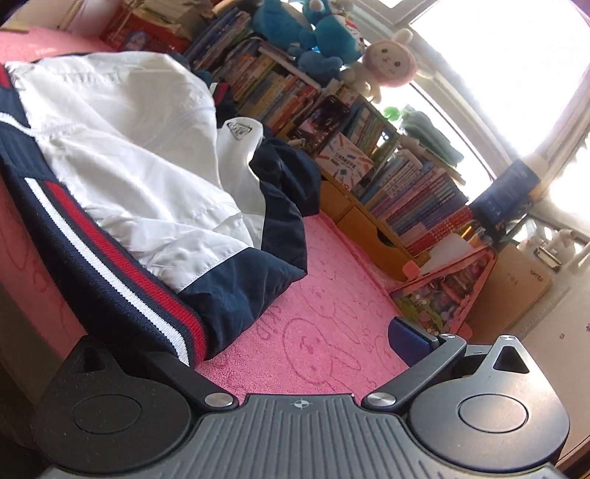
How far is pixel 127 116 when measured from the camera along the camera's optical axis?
24.1cm

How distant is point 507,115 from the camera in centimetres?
64.4

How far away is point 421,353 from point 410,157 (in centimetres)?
62.8

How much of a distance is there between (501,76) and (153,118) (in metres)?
1.018

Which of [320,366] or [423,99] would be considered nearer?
[320,366]

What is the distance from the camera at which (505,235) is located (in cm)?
62.3

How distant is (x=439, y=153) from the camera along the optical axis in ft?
2.146

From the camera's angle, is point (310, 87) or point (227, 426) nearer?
point (227, 426)

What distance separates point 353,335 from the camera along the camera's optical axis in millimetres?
322

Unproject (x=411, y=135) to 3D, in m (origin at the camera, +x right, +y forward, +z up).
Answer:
(0.293, 0.650, 0.319)

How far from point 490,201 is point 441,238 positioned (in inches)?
7.06

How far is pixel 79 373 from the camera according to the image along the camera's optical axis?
2.31 inches

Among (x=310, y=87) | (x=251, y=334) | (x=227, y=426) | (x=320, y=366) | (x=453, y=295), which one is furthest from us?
(x=310, y=87)

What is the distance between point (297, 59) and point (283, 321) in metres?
0.653

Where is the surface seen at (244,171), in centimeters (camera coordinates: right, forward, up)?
(-6.5, 29.7, 9.3)

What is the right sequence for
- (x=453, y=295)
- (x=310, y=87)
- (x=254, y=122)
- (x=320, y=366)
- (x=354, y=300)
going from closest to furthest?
(x=320, y=366) < (x=254, y=122) < (x=354, y=300) < (x=453, y=295) < (x=310, y=87)

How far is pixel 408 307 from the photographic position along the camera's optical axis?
1.767ft

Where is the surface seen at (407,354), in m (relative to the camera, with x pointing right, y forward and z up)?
(0.047, 0.111, -0.044)

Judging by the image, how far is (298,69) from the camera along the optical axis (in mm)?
578

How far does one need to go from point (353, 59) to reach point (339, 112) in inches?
6.48

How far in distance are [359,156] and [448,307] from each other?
0.393 m

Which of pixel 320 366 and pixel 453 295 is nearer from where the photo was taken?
pixel 320 366

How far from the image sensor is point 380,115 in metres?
0.635
